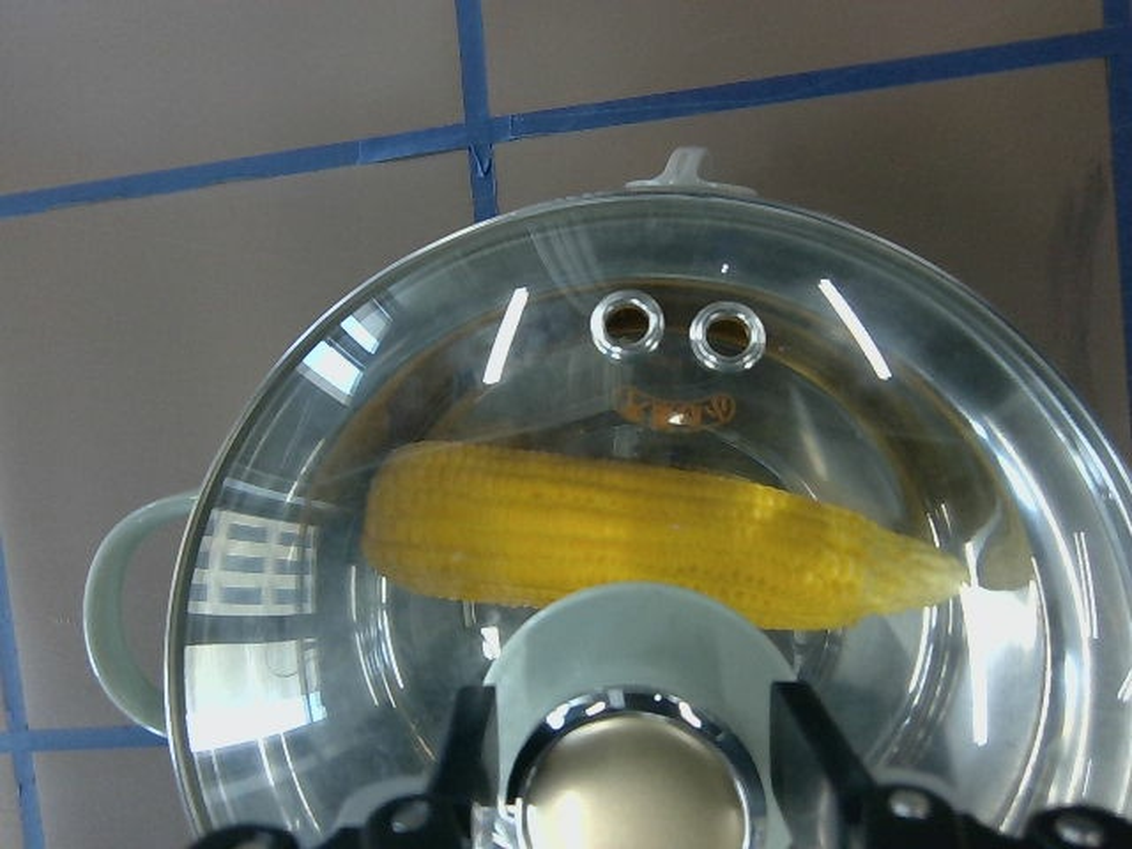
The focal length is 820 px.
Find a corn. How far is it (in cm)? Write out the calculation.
Pixel: (473, 522)
Opposite edges: (366, 509), (961, 581)
Size in the image = sqrt((961 - 366)^2 + (581 - 509)^2) = 599 px
True size ≈ 17.7 cm
Depth = focal length * true size / size in the image = 820 * 17.7 / 599 = 24.2 cm
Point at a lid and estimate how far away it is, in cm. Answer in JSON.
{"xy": [717, 335], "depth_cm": 22.3}
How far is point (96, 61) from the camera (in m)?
0.345
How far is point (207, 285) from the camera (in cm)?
34.5
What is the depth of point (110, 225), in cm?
34.9
